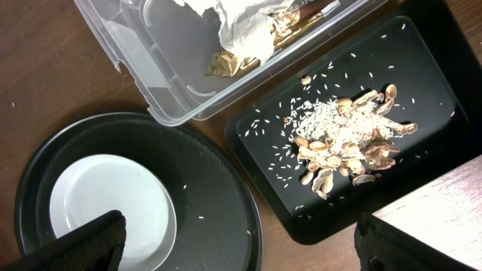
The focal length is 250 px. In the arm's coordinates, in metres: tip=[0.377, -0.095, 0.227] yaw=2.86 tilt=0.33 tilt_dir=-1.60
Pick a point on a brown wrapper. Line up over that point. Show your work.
Brown wrapper: pixel (297, 19)
Spot straight below the gripper: (254, 141)
Offset right in the image ≈ 0.047 m
Offset up in the image ≈ 0.143 m
Image right, in the arm's axes = (cos(yaw), sin(yaw)) = (cos(2.86), sin(2.86)) = (-0.961, 0.278)
Image up, in the arm's axes = (-sin(yaw), cos(yaw)) = (-0.278, -0.961)
Move = offset right × image right + offset up × image up = 0.047 × (-0.961, 0.278) + 0.143 × (-0.278, -0.961) = (-0.085, -0.124) m
Target = tip + move = (0.377, -0.095) + (-0.085, -0.124) = (0.292, -0.219) m
Distance to move = √((-0.085)² + (-0.124)²) = 0.150 m
Lined up to begin with (within 0.02 m)? 0.150 ≥ 0.02, so no
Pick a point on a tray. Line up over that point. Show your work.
Tray: pixel (399, 49)
Spot straight below the gripper: (254, 141)
Offset right in the image ≈ 0.174 m
Offset up in the image ≈ 0.115 m
Image right, in the arm's axes = (cos(yaw), sin(yaw)) = (cos(2.86), sin(2.86)) = (-0.961, 0.278)
Image up, in the arm's axes = (-sin(yaw), cos(yaw)) = (-0.278, -0.961)
Move = offset right × image right + offset up × image up = 0.174 × (-0.961, 0.278) + 0.115 × (-0.278, -0.961) = (-0.199, -0.062) m
Target = tip + move = (0.377, -0.095) + (-0.199, -0.062) = (0.178, -0.157) m
Distance to move = √((-0.199)² + (-0.062)²) = 0.208 m
Lined up to begin with (within 0.02 m)? 0.208 ≥ 0.02, so no
